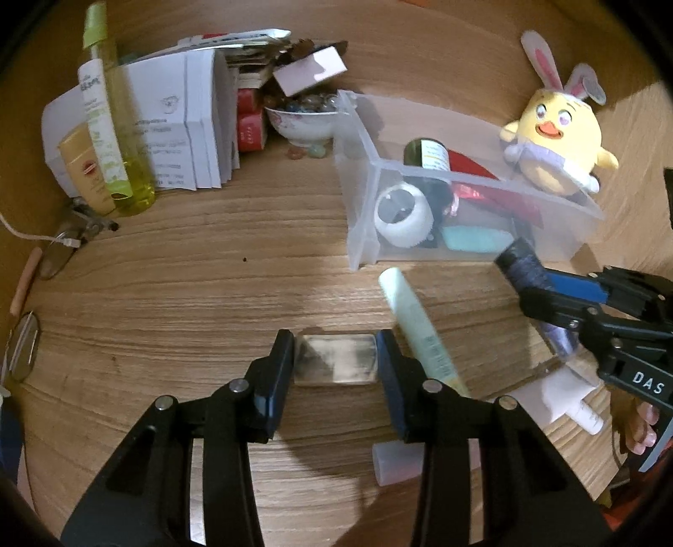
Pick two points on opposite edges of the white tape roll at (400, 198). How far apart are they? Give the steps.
Physical size ≈ 3.2 cm
Edges: (376, 229), (428, 203)
Size in the image = √((428 − 376)² + (229 − 203)²) = 58 px
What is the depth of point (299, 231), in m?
0.187
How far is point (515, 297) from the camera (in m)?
0.165
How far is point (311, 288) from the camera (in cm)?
15.7
